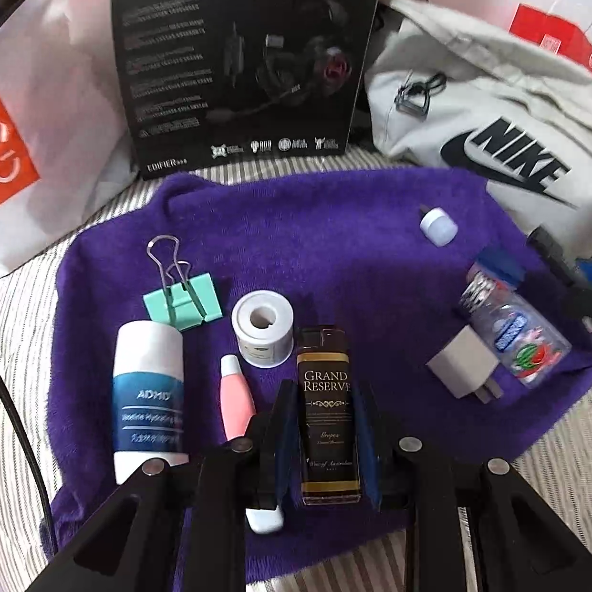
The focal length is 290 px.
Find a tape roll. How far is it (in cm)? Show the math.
Location: (263, 316)
Endpoints: (262, 290), (262, 368)
Size in pixels = 368 − 290 = 78 px
Physical size ≈ 4.0 cm
Depth = focal length × physical size / size in pixels = 290 × 4.0 / 78 = 14.9 cm
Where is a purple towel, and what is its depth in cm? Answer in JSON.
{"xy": [340, 242], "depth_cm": 20.0}
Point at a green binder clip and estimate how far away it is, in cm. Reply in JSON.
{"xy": [184, 305], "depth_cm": 14.8}
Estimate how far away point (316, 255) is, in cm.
19.2
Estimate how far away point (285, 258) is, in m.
0.19
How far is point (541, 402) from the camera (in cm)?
14.7
